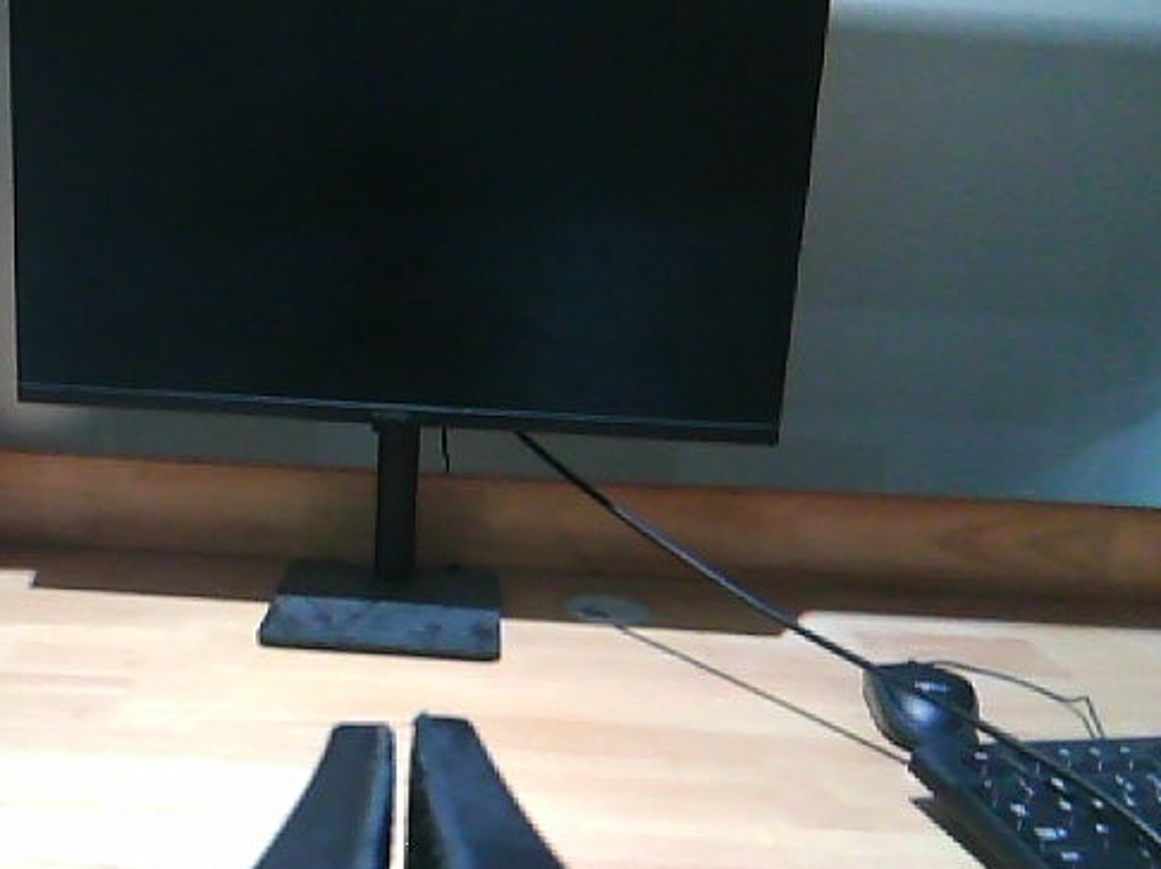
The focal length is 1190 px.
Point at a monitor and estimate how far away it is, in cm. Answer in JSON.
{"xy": [416, 201], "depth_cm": 82.9}
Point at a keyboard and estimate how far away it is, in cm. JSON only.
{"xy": [1076, 836], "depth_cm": 59.3}
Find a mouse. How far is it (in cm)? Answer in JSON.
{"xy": [925, 693], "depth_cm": 72.5}
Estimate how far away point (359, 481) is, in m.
0.995
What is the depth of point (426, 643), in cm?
84.5
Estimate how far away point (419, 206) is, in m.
0.830
